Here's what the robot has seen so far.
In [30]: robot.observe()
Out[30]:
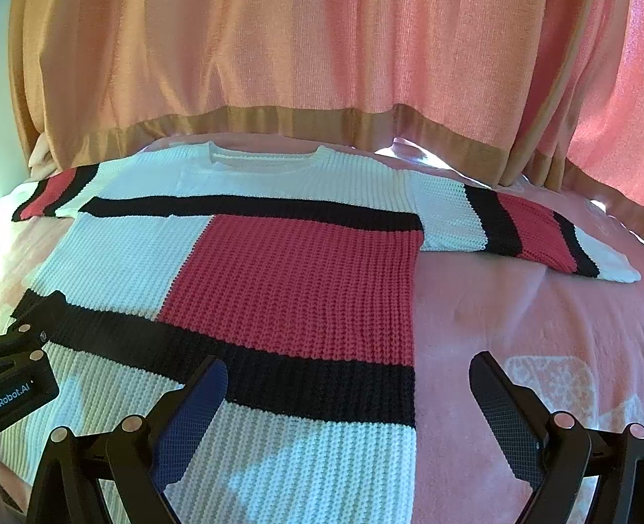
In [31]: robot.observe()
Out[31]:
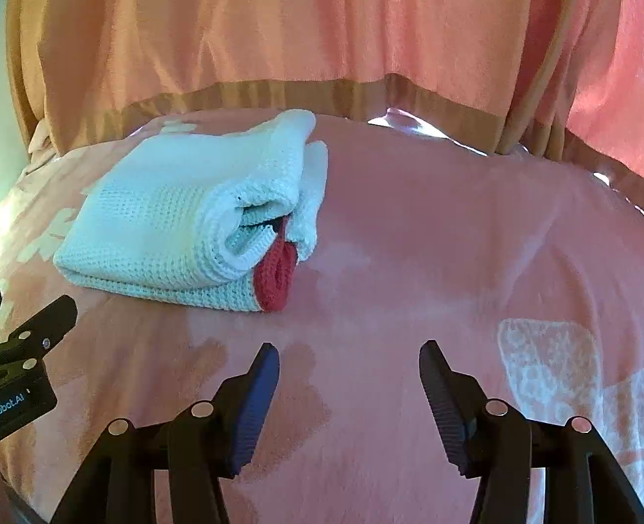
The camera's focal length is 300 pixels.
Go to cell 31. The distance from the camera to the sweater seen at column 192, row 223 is 6.9 inches.
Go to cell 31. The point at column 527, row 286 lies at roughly 9.4 inches from the camera.
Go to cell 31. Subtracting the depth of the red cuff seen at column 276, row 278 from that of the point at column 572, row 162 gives 8.8 inches.
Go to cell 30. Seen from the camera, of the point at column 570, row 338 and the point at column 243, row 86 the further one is the point at column 243, row 86.
